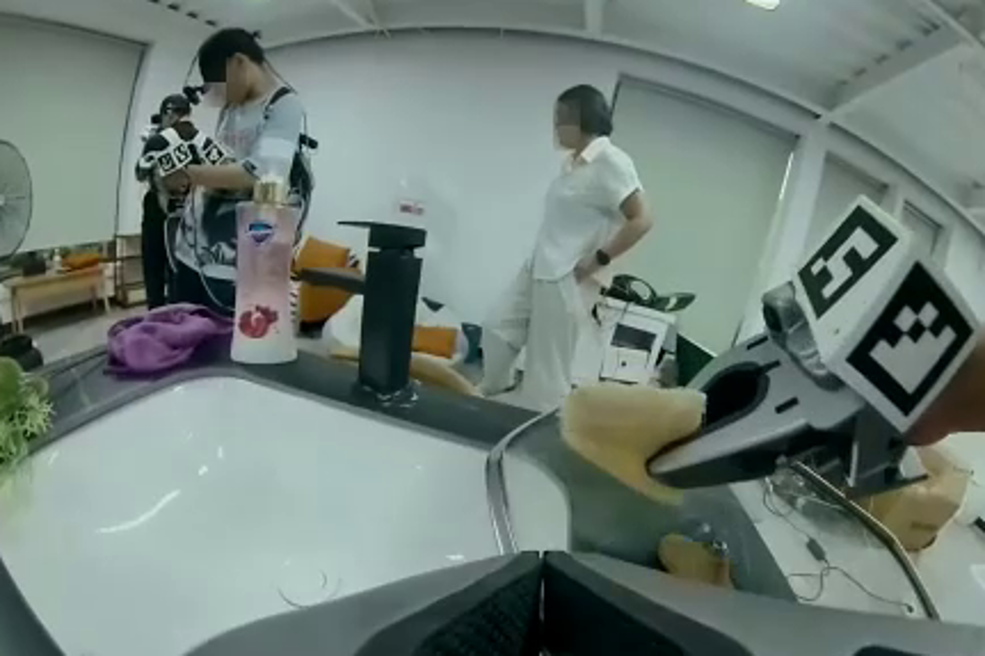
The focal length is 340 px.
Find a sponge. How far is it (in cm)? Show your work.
Position in the image: (615, 428)
Endpoints: (560, 413), (668, 443)
Span in the image = sqrt((668 - 560)^2 + (443 - 413)^2) = 112 px
Actual span ≈ 7.1 cm
Depth = focal length * actual span / span in the image = 340 * 7.1 / 112 = 21.6 cm
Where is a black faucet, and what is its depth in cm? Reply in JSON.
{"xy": [387, 286], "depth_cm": 31.1}
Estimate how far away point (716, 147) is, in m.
2.374
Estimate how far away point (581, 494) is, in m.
0.279
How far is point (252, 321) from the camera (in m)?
0.323
